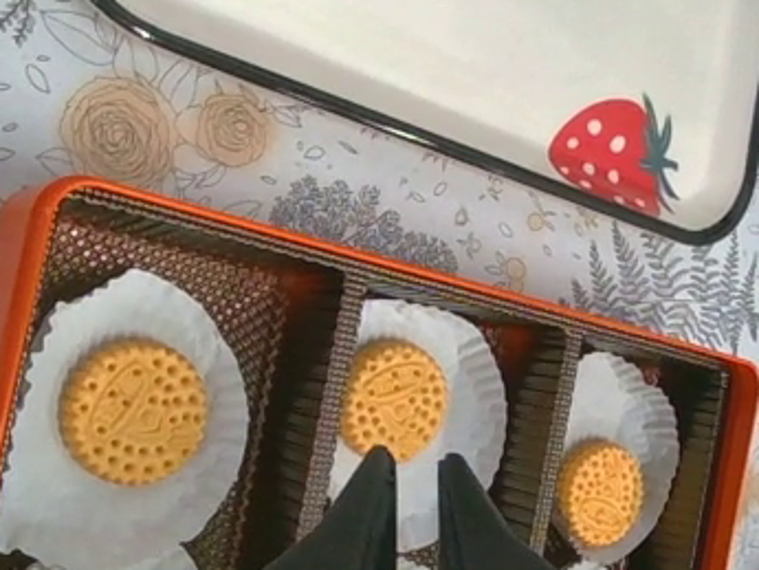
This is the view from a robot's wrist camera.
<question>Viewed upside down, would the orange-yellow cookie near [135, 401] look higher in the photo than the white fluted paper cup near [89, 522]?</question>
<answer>no</answer>
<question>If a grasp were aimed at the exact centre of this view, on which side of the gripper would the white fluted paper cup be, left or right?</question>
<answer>left</answer>
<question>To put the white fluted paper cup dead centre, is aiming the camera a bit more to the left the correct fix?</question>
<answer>yes</answer>
